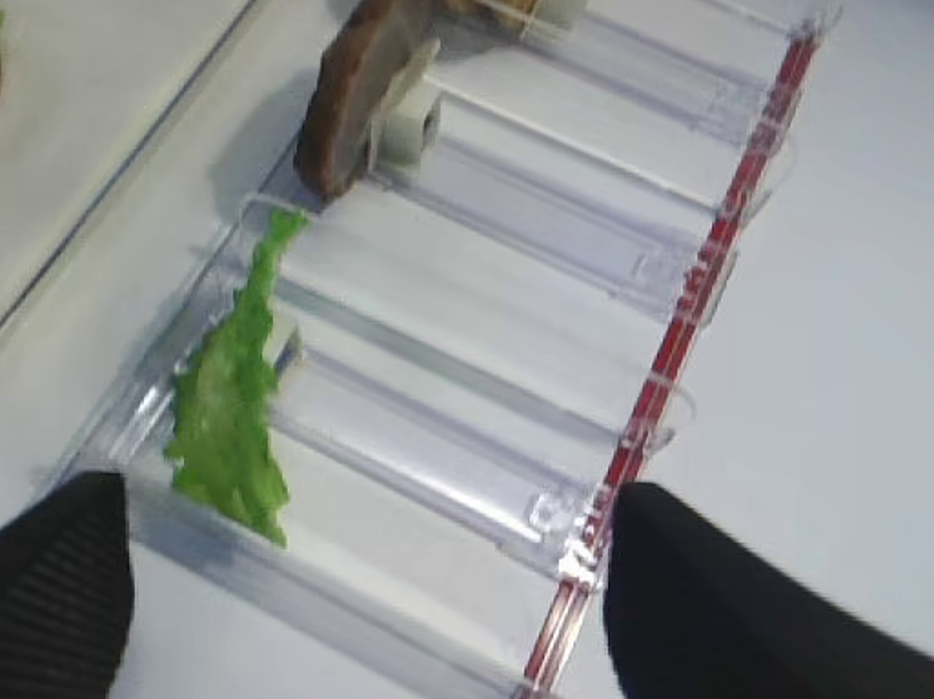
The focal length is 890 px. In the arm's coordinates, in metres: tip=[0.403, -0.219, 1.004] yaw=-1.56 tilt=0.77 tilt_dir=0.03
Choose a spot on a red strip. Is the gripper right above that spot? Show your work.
Red strip: pixel (565, 617)
Where the gripper would land: (385, 631)
Offset right in the image ≈ 0.062 m
Offset up in the image ≈ 0.004 m
Image right, in the arm's axes = (cos(yaw), sin(yaw)) = (cos(-1.56), sin(-1.56)) = (0.011, -1.000)
Image up, in the arm's axes = (-sin(yaw), cos(yaw)) = (1.000, 0.011)
Move = offset right × image right + offset up × image up = 0.062 × (0.011, -1.000) + 0.004 × (1.000, 0.011) = (0.005, -0.062) m
New position = tip + move = (0.403, -0.219) + (0.005, -0.062) = (0.408, -0.281) m
Distance to move = √(0.005² + (-0.062)²) = 0.062 m
Lined up (within 0.02 m)? 0.062 ≥ 0.02, so no
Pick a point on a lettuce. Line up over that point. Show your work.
Lettuce: pixel (221, 450)
Where the gripper would land: (385, 631)
Offset right in the image ≈ -0.051 m
Offset up in the image ≈ 0.051 m
Image right, in the arm's axes = (cos(yaw), sin(yaw)) = (cos(-1.56), sin(-1.56)) = (0.011, -1.000)
Image up, in the arm's axes = (-sin(yaw), cos(yaw)) = (1.000, 0.011)
Move = offset right × image right + offset up × image up = -0.051 × (0.011, -1.000) + 0.051 × (1.000, 0.011) = (0.050, 0.052) m
New position = tip + move = (0.403, -0.219) + (0.050, 0.052) = (0.453, -0.167) m
Distance to move = √(0.050² + 0.052²) = 0.072 m
Already lined up (within 0.02 m)? 0.072 ≥ 0.02, so no
